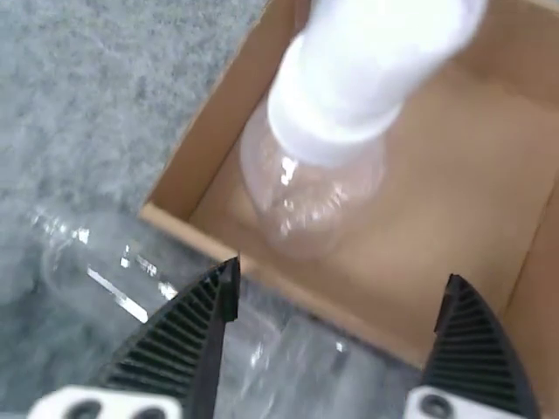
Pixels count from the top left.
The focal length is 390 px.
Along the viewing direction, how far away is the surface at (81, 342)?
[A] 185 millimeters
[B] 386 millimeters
A
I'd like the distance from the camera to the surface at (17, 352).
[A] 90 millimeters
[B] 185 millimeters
B
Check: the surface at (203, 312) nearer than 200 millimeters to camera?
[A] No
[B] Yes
B
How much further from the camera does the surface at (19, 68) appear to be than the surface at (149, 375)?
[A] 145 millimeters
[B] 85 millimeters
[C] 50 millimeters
A
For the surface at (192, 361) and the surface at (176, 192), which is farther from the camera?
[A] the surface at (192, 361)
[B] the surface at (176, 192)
B
